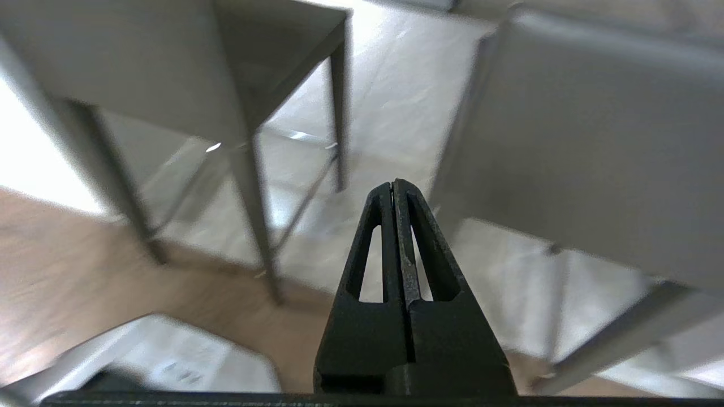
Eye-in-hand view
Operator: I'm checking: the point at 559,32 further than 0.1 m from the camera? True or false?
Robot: true
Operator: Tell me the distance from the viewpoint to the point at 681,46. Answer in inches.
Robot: Roughly 10.2 in.
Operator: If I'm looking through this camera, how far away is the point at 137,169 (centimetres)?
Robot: It's 108.0 cm away.
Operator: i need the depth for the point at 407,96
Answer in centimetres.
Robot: 148.2 cm or so.
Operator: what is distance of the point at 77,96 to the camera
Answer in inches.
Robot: About 21.4 in from the camera.
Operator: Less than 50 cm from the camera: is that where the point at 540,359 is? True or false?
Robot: false
